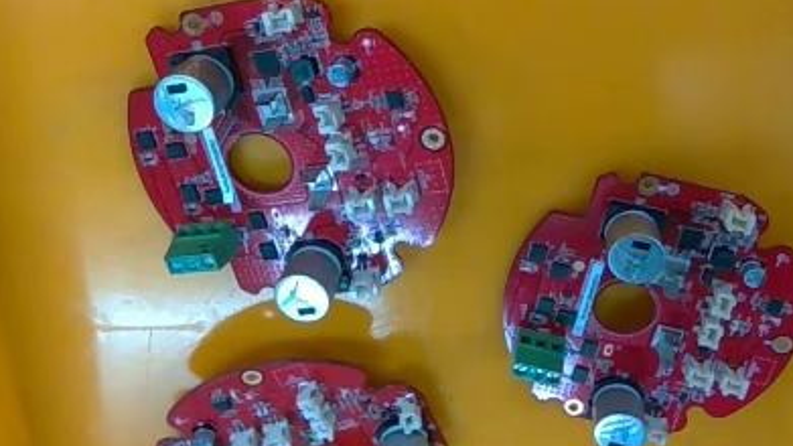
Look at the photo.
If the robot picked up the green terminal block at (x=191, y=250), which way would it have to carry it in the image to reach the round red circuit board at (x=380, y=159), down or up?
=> up
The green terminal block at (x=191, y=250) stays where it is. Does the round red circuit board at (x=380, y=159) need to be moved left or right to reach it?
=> left
